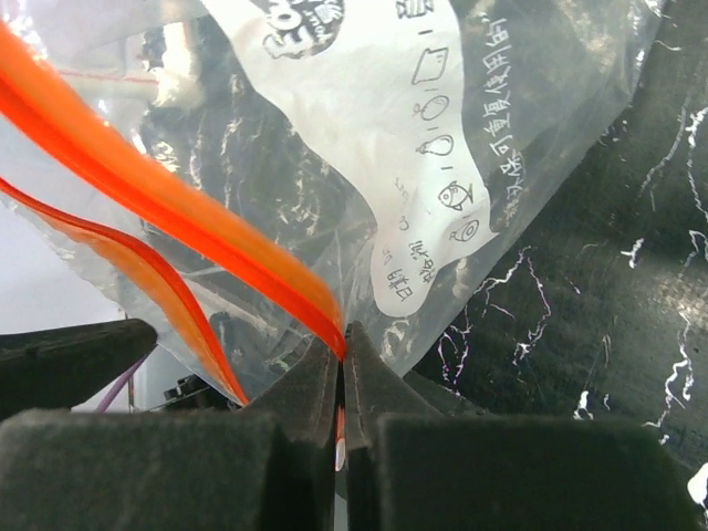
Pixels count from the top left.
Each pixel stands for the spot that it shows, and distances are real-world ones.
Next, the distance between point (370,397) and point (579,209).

Straight-line distance, point (370,397) to point (579,209): 227 millimeters.

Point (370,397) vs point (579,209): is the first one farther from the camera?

no

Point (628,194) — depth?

The depth of point (628,194) is 252 millimeters.

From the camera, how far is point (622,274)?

Relative to the camera, point (622,274) sits at a depth of 261 millimeters.

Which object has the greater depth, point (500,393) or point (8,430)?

In this photo, of point (500,393) and point (8,430), the more distant one is point (500,393).

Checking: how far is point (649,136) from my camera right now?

Point (649,136) appears at a camera distance of 242 millimeters.

